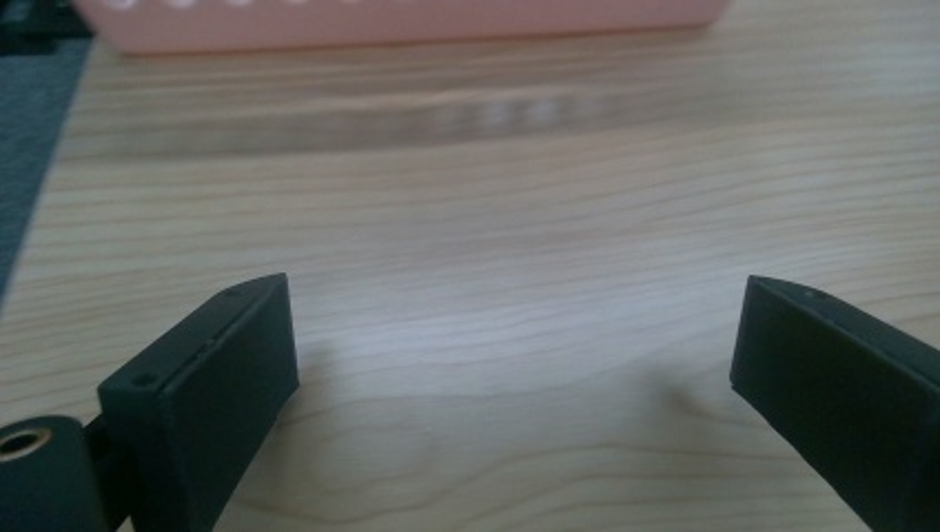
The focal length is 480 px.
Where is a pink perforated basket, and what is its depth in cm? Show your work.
Location: (147, 27)
Edge pixels: (96, 26), (663, 26)
Apparent span = 663 − 96 = 567 px
Physical span ≈ 16.9 cm
Depth = focal length × physical span / apparent span = 480 × 16.9 / 567 = 14.3 cm
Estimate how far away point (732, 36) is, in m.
0.162
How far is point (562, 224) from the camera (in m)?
0.124
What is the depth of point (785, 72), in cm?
15.5
